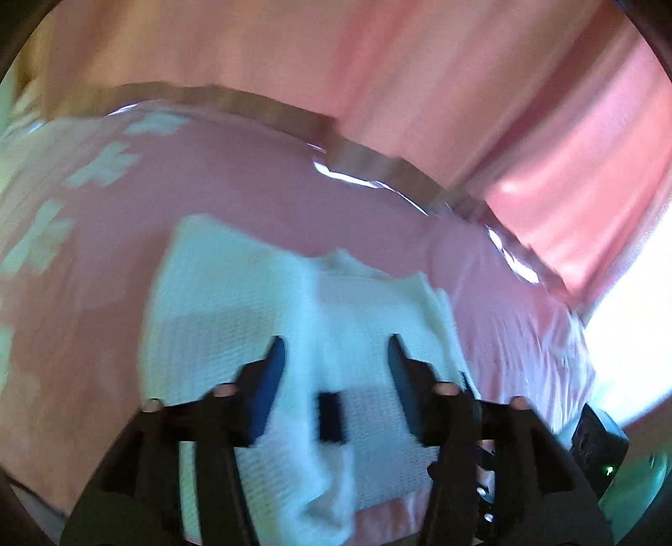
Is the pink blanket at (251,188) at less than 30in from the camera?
yes
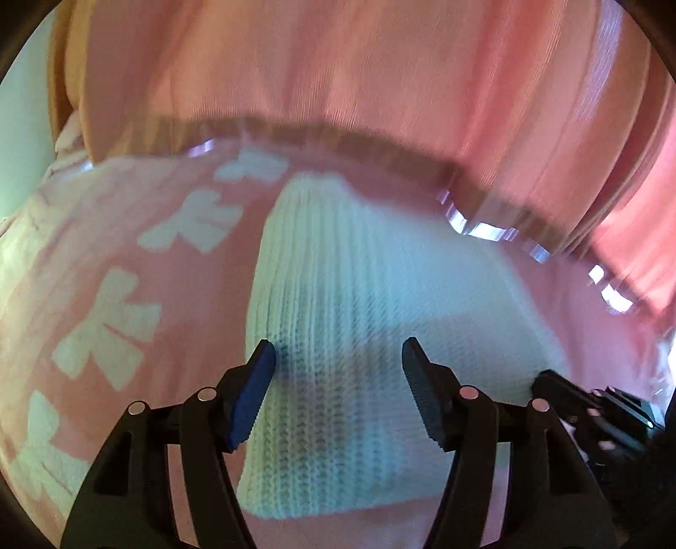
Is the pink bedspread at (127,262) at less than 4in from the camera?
no
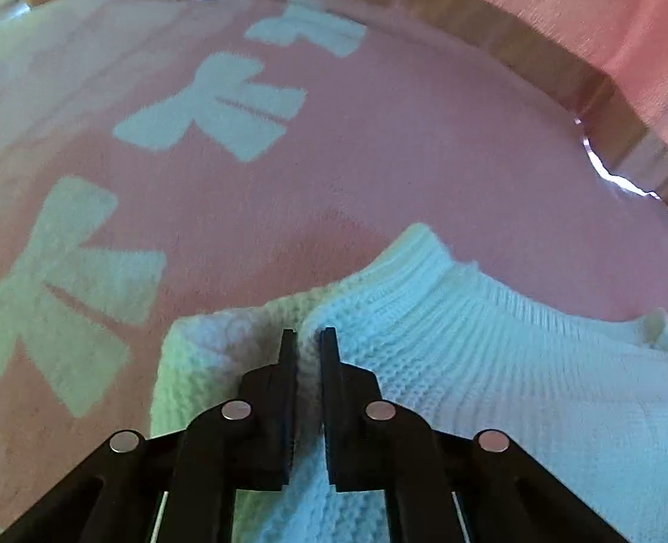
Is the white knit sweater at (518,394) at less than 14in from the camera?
yes
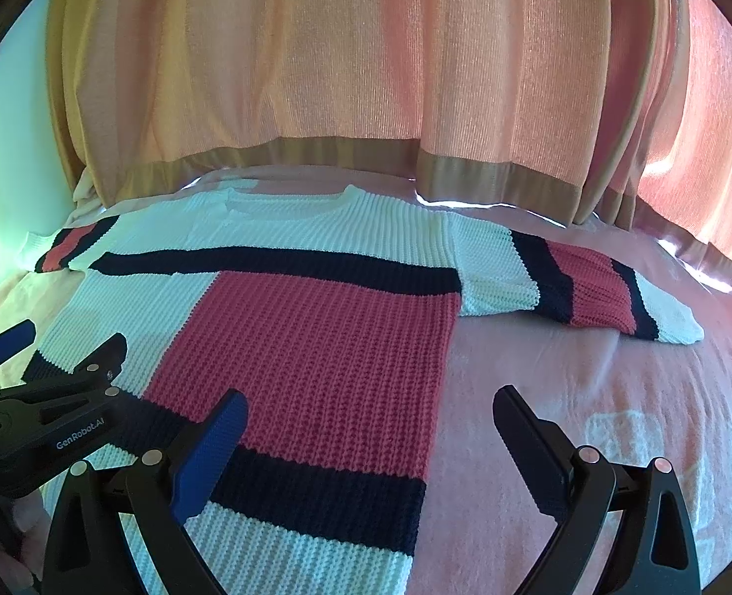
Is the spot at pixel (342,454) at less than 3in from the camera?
no
